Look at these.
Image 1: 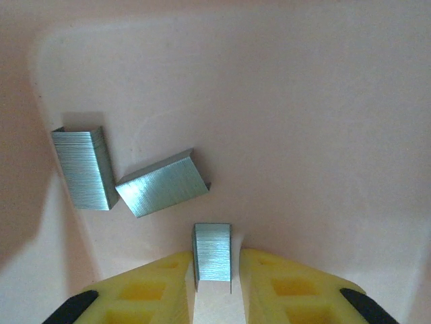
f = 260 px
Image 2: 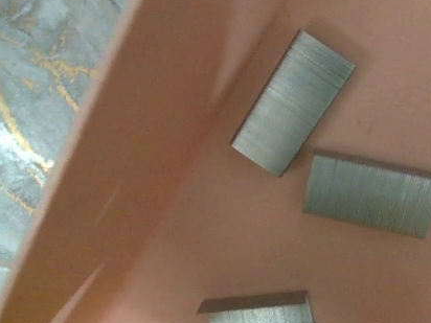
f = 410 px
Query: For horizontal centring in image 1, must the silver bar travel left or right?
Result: right
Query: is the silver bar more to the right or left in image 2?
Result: right
